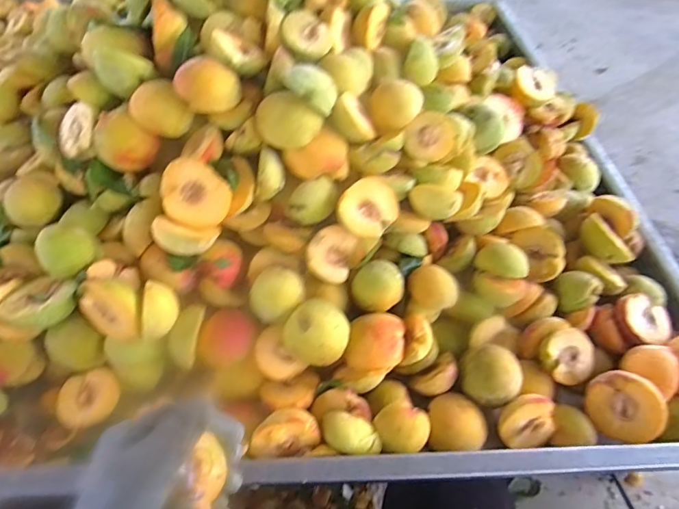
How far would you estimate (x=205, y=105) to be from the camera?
44.4 centimetres

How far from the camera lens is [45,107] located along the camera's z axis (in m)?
0.52

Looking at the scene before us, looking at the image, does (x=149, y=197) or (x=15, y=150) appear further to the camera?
(x=15, y=150)

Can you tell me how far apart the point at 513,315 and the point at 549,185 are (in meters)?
0.23

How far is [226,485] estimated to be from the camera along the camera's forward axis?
33.3 cm

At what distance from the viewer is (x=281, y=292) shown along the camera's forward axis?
0.46m

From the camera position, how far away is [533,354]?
49.6cm

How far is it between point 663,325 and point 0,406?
0.75 meters

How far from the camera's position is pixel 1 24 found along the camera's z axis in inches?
38.17

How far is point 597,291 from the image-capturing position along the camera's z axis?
1.688 feet

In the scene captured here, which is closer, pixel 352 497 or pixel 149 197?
pixel 149 197

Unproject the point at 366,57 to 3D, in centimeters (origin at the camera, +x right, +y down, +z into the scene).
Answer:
(3.3, -24.1, 51.9)

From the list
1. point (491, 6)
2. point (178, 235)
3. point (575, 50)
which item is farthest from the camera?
point (575, 50)

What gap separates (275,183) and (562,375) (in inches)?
15.08

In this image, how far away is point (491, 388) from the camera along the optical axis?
449 millimetres

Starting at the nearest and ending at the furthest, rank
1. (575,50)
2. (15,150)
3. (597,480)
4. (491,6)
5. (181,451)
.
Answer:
(181,451) < (15,150) < (597,480) < (491,6) < (575,50)

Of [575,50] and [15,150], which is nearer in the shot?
[15,150]

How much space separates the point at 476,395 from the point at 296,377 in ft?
0.63

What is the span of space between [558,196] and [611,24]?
1983 millimetres

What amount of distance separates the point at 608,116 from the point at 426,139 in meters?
1.45

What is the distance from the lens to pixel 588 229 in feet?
1.84

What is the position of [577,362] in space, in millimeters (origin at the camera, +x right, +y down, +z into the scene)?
(269, 122, 481)

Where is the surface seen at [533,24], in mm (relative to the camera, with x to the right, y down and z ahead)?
(921, -1093, 2020)
